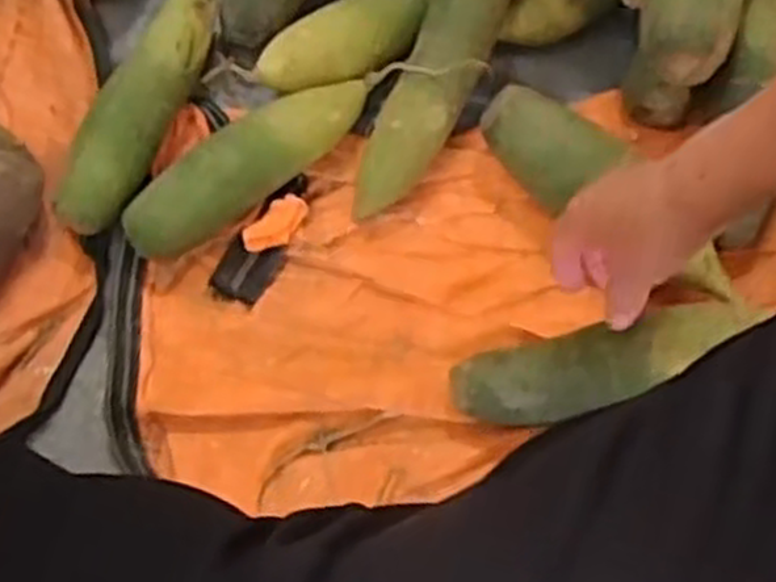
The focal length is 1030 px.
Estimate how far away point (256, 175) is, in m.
0.669
